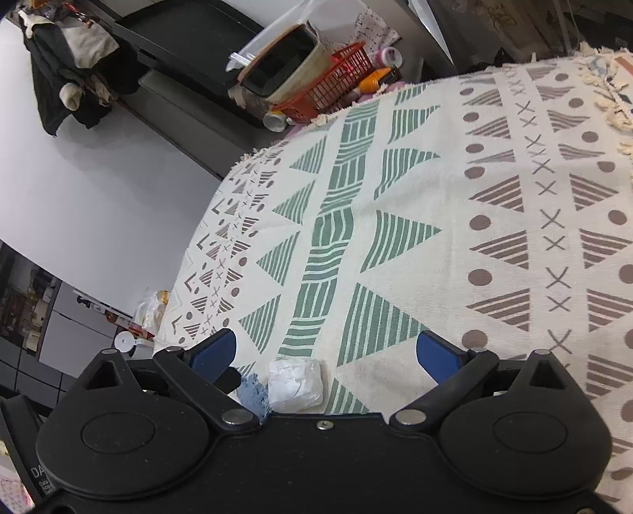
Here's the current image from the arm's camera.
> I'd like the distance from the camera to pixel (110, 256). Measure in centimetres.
110.8
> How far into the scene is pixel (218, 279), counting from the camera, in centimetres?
43.9
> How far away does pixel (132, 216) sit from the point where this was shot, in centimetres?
119.7
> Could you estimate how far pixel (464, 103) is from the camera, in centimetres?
25.8
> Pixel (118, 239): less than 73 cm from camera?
No.
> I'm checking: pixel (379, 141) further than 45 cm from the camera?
No.
